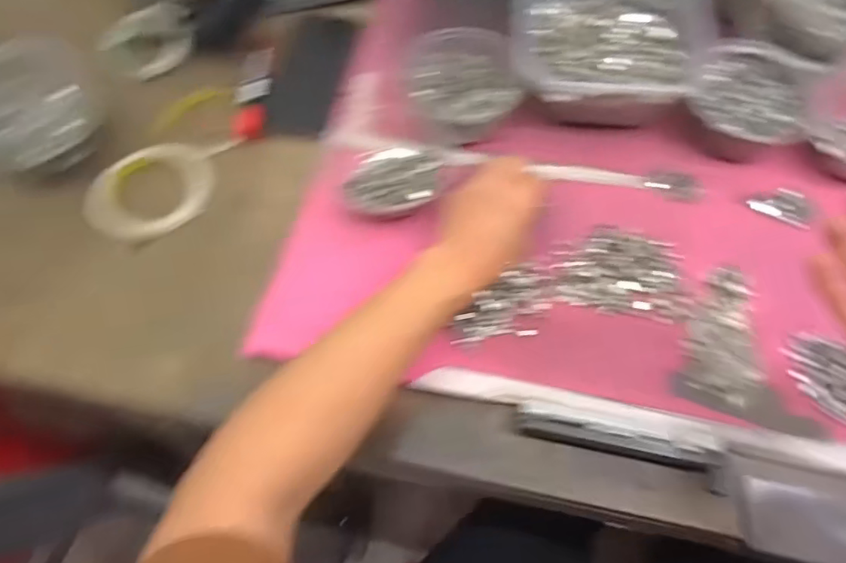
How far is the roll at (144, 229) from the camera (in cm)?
53.4
